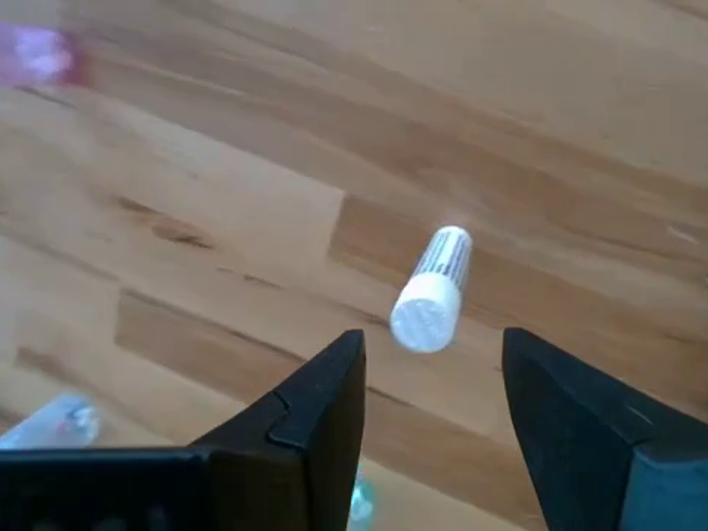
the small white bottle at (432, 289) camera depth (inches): 5.1
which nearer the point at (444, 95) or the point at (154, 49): point at (444, 95)
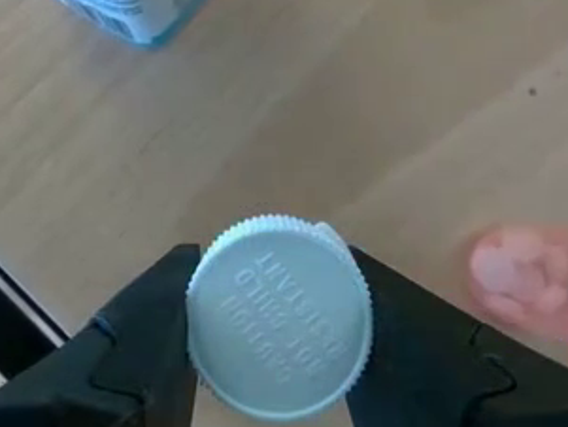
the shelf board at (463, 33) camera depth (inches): 6.0
